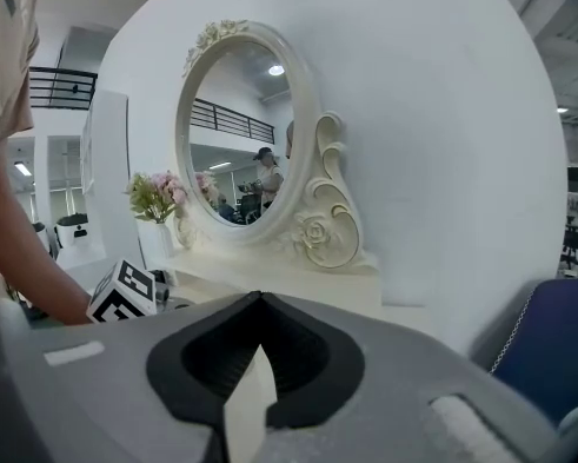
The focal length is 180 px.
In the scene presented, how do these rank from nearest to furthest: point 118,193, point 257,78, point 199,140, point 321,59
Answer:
point 321,59
point 257,78
point 199,140
point 118,193

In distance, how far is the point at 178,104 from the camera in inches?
17.70

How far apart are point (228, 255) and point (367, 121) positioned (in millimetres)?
499

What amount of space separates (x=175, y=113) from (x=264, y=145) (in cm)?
37.8

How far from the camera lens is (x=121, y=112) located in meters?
0.722

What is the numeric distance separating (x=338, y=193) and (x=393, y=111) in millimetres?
207

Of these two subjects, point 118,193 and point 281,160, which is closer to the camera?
point 281,160

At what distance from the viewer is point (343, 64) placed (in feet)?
0.953

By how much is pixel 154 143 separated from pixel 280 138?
695 mm

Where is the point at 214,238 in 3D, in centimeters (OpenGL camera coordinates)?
(-23.1, -2.6, -52.9)

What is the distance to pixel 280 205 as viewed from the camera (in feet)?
1.260

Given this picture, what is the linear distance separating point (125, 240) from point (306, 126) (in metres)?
1.278

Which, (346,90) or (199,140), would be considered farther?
(199,140)

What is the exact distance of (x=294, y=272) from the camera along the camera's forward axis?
16.59 inches

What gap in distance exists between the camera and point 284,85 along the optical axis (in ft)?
1.124

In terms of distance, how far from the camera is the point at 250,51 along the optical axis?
33.7 cm

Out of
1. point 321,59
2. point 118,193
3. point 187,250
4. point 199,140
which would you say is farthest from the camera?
point 118,193

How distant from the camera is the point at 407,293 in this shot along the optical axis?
0.372 metres

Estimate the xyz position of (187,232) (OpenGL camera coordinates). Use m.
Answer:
(-0.364, -0.011, -0.581)

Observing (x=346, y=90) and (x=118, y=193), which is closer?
(x=346, y=90)

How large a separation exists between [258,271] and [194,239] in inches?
11.93

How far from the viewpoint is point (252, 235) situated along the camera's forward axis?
17.60 inches

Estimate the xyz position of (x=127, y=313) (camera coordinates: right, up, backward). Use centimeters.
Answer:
(-17.8, -10.2, -14.8)
